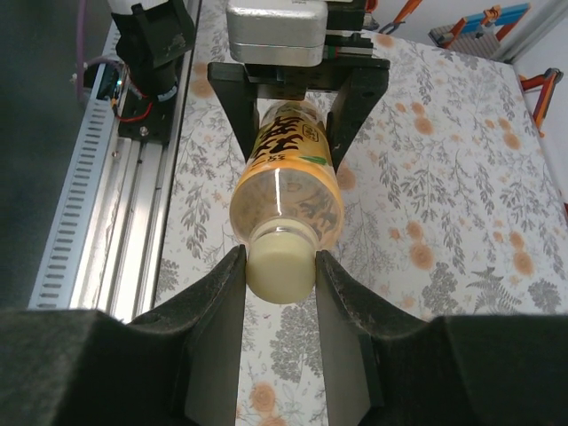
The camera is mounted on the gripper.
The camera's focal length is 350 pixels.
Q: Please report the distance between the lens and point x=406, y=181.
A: 59.0 centimetres
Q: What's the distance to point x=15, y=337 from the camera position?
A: 3.2 centimetres
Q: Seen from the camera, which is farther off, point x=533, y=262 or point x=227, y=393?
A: Point x=533, y=262
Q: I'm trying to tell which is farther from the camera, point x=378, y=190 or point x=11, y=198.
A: Point x=378, y=190
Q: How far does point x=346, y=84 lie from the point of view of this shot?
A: 21.3 centimetres
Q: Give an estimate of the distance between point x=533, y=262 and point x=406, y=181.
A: 25.7 centimetres
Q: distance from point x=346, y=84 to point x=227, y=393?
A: 18.1 centimetres
